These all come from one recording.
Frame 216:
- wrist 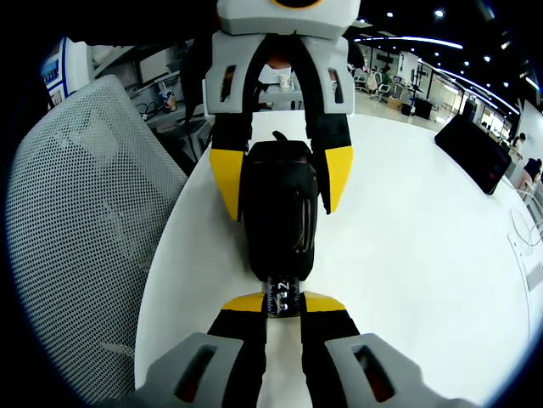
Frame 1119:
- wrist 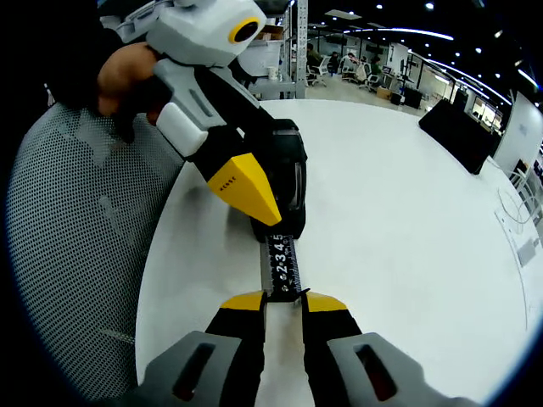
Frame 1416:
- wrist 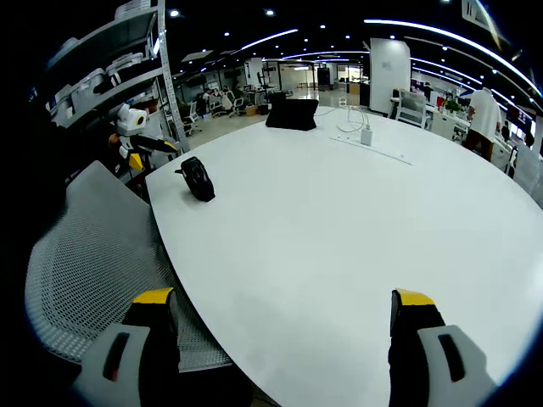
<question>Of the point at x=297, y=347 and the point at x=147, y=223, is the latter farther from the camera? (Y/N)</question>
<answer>Y.</answer>
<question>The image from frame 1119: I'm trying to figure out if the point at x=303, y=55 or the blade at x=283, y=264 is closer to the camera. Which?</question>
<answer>I'd say the blade at x=283, y=264.</answer>
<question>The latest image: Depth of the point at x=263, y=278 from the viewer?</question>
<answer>225 millimetres or so.</answer>
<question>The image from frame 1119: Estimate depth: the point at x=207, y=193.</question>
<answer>Estimated at 195 millimetres.</answer>
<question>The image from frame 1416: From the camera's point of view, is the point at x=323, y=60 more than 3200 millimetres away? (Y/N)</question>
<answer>Y.</answer>
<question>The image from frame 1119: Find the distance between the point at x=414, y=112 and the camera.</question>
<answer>2634 millimetres, roughly.</answer>
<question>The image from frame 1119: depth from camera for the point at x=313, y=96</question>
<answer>Estimated at 2583 millimetres.</answer>
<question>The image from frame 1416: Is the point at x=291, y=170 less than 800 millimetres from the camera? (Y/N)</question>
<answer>Y.</answer>
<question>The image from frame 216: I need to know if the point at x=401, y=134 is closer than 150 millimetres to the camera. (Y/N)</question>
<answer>N.</answer>
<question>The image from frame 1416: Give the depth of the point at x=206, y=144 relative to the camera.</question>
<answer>I'd say 694 millimetres.</answer>
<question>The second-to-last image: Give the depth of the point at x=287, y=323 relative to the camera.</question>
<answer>108 millimetres.</answer>
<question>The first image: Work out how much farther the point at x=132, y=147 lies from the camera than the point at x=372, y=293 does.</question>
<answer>by 38 millimetres</answer>
